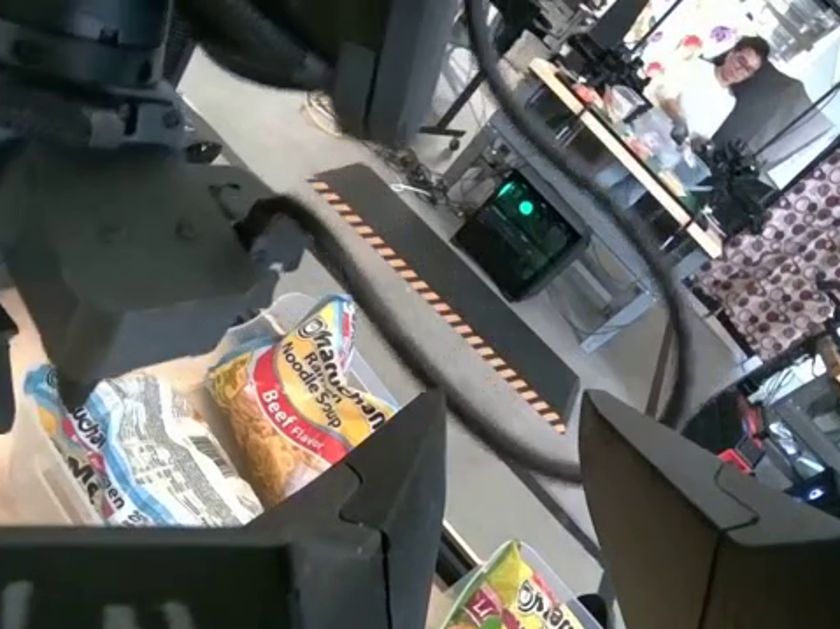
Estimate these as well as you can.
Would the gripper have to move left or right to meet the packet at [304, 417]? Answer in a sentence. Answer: In the photo, the packet at [304, 417] is found to the left of the gripper.
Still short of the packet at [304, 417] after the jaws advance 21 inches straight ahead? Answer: nope
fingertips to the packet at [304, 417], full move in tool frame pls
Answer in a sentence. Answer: The gripper should go 4.4 inches left, 5.2 inches down and 8.7 inches forward.
